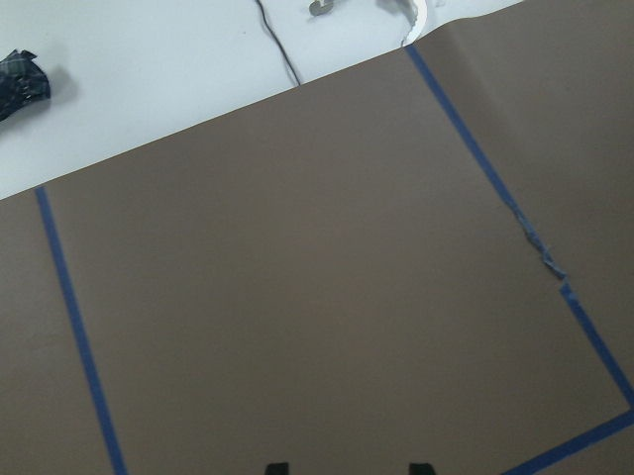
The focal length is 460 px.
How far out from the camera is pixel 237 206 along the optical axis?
0.434 meters

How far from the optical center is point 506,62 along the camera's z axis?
473 mm

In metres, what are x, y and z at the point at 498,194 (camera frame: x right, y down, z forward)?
(0.169, -0.043, 0.429)

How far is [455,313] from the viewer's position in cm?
39.7

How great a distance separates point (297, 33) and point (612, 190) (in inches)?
16.81

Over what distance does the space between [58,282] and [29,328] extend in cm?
4.5

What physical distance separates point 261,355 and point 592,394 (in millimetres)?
273

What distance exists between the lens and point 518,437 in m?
0.364

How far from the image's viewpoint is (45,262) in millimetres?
422

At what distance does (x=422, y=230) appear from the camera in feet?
1.381

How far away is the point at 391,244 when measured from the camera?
1.369 ft

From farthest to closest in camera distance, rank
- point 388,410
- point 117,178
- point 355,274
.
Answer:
point 117,178 > point 355,274 > point 388,410

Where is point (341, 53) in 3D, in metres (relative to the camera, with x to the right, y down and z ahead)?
(0.031, -0.246, 0.607)

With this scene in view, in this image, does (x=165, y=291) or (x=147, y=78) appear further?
(x=147, y=78)

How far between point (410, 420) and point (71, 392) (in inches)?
11.11

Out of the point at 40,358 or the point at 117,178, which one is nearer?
the point at 40,358

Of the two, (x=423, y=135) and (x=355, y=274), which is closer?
(x=355, y=274)

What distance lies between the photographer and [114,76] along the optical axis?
606 millimetres

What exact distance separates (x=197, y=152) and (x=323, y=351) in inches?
8.93

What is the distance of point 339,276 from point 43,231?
0.922 feet

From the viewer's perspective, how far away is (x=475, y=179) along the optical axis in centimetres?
43.5

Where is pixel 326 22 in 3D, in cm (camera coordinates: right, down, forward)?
(1.2, -29.6, 62.5)

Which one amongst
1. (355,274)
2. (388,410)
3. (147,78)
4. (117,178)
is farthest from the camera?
(147,78)
